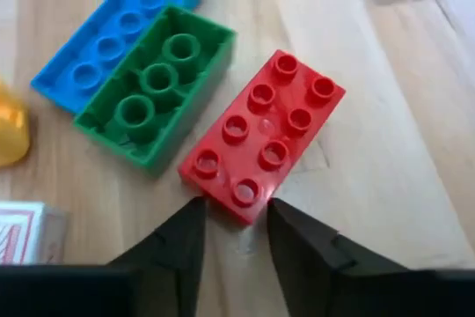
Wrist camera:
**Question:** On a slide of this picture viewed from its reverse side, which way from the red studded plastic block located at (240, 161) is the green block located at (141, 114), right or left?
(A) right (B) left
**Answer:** A

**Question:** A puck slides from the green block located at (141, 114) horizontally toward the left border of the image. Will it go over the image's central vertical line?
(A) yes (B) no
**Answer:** B

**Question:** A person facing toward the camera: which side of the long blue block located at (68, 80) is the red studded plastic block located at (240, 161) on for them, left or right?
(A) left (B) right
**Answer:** A

